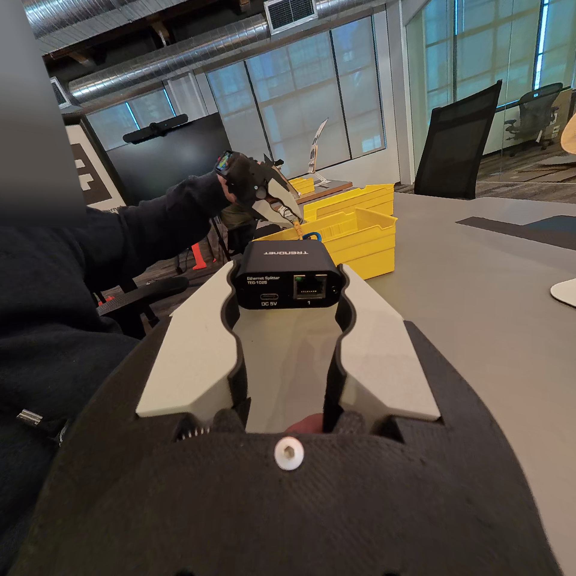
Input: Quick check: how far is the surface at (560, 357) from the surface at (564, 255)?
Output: 23.7 centimetres.
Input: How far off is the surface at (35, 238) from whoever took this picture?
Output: 31.0 centimetres.
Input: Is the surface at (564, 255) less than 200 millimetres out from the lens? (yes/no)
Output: No.
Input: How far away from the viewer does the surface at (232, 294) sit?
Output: 10.4 centimetres.
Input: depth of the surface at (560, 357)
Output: 23.1 centimetres.
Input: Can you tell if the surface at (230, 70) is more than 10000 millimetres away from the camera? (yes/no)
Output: No.
